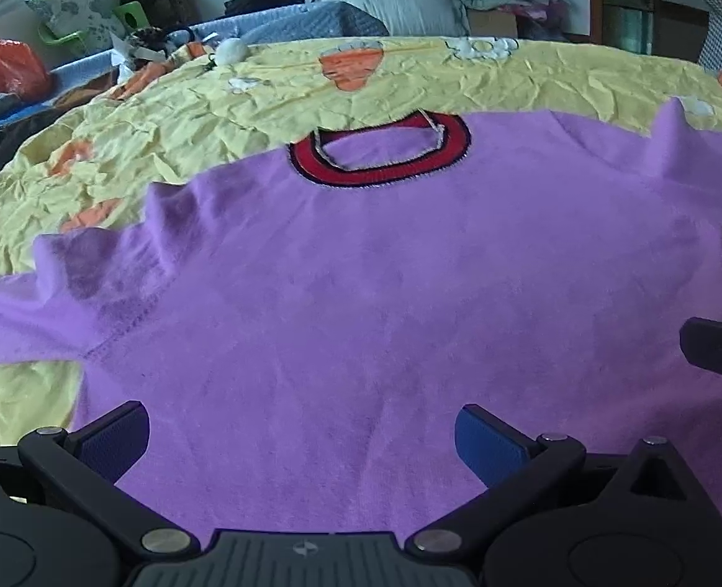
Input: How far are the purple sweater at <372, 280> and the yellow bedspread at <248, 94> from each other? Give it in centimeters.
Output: 39.7 centimetres.
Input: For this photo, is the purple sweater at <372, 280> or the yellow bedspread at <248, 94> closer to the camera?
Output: The purple sweater.
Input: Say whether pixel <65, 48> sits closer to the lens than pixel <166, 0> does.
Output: Yes.
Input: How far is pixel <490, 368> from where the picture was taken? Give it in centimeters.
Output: 24.1 centimetres.
